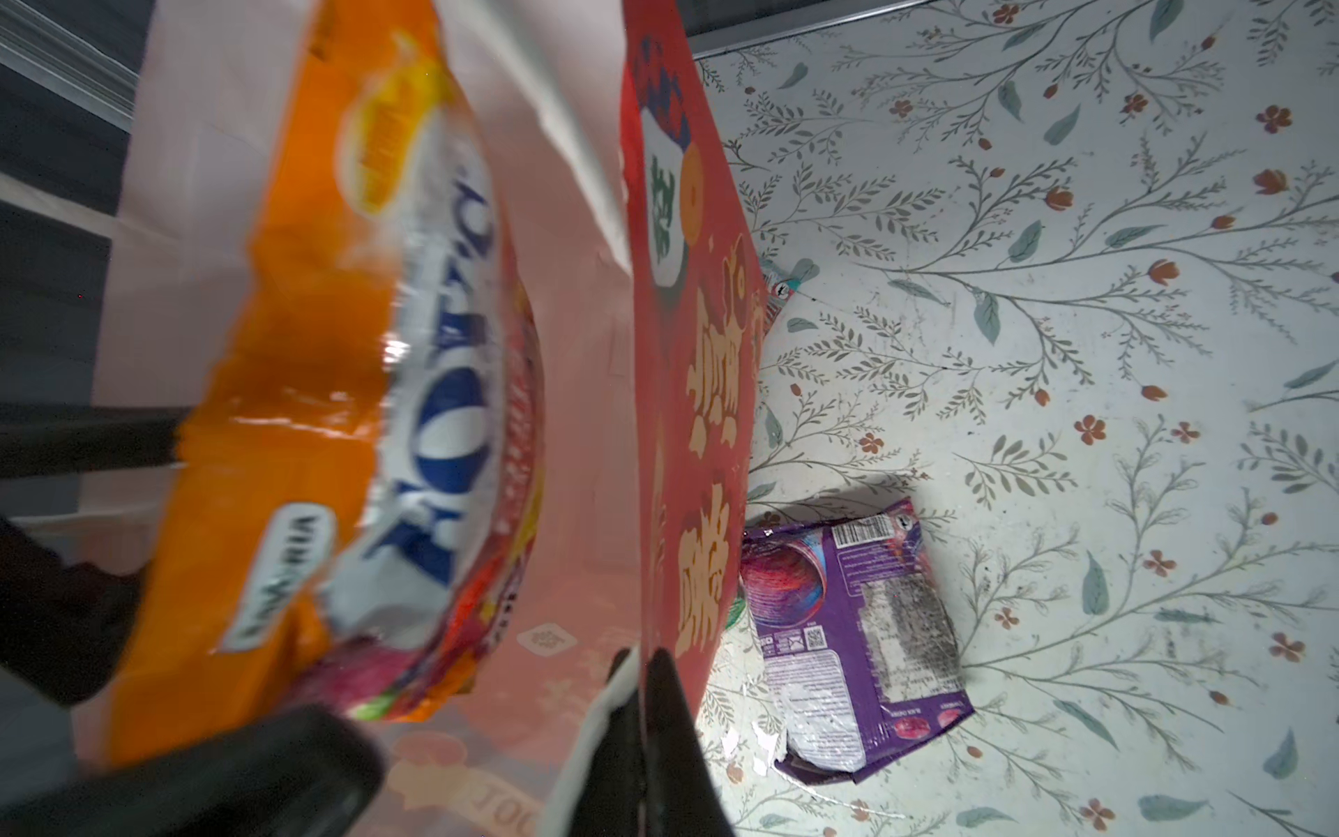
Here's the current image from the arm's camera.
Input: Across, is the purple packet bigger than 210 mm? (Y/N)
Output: N
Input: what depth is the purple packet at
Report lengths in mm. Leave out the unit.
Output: 289
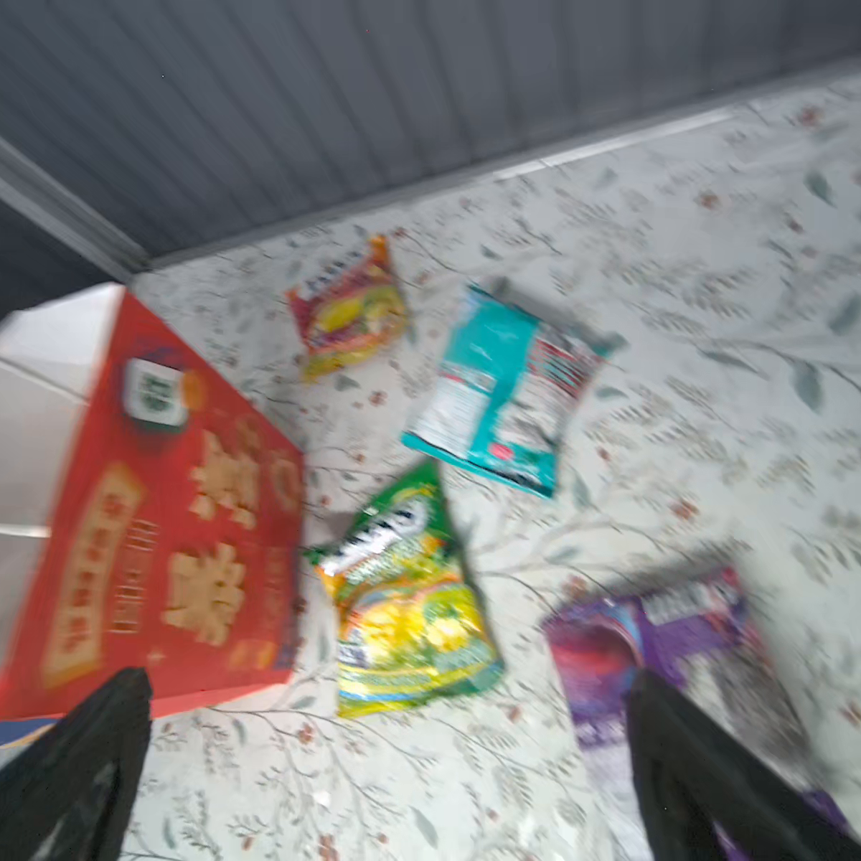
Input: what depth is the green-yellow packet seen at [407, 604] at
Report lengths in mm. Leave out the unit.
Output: 373
